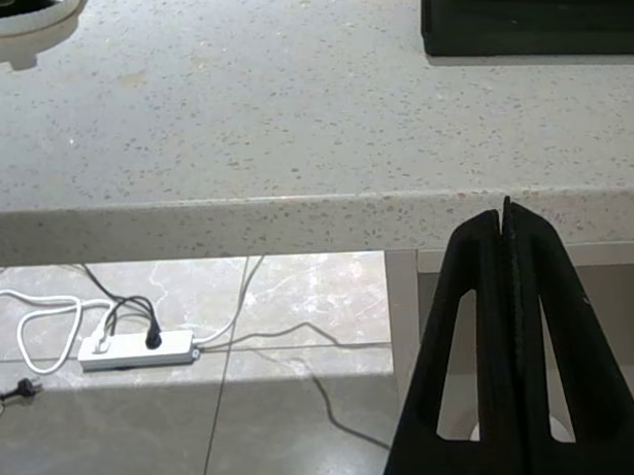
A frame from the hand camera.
(1) What is the depth value of the point at (497, 158)? A rough figure will do. Reply in plain English.
Solution: That's 0.35 meters.
(2) What is the depth value of the point at (205, 314)? A rough figure will do. Reply in plain English.
Solution: That's 1.41 meters.
(3) What is the depth value of the point at (632, 174)? A rough figure will do. Reply in plain English.
Solution: That's 0.33 meters.
(4) What is the depth value of the point at (172, 411)? A rough figure will do. Reply in plain English.
Solution: That's 1.25 meters.
